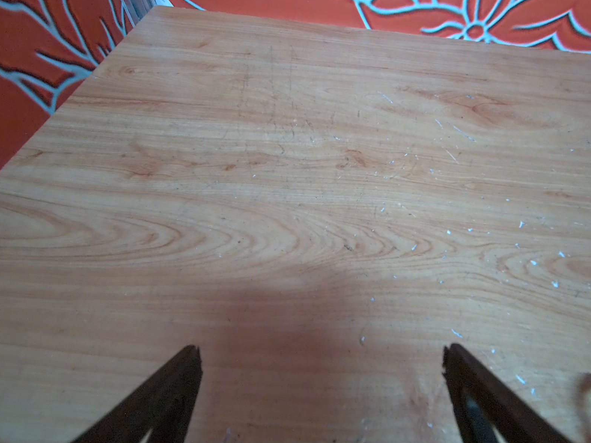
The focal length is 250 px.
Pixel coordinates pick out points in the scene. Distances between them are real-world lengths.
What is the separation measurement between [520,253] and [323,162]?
0.172 metres

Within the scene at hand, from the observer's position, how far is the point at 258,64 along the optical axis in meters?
0.308

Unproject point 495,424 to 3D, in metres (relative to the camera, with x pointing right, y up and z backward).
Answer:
(0.055, -0.052, -0.065)

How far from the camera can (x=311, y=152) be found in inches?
9.17

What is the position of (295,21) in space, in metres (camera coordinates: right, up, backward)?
(0.001, 0.275, -0.363)

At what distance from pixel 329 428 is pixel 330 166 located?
0.174 meters

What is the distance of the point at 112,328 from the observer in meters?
0.166

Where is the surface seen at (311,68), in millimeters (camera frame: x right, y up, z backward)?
(22, 176, -303)

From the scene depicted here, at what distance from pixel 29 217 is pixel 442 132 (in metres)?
0.359

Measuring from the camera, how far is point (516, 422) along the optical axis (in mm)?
58

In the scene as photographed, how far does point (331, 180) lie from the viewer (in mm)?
216

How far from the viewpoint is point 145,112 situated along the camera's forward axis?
26.5 centimetres

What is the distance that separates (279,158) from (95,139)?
0.167 m

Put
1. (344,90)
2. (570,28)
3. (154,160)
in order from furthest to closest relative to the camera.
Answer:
(570,28)
(344,90)
(154,160)

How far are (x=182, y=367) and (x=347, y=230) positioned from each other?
135 millimetres

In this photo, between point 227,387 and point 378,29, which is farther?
point 378,29

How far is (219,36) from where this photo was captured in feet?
1.118

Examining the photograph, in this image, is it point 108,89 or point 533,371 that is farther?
point 108,89

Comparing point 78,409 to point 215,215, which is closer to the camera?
point 78,409

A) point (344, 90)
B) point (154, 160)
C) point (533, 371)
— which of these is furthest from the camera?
point (344, 90)

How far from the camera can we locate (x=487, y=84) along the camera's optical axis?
0.284 meters

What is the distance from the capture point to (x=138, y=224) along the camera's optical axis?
201 mm

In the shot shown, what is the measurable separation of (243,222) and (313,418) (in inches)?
4.96
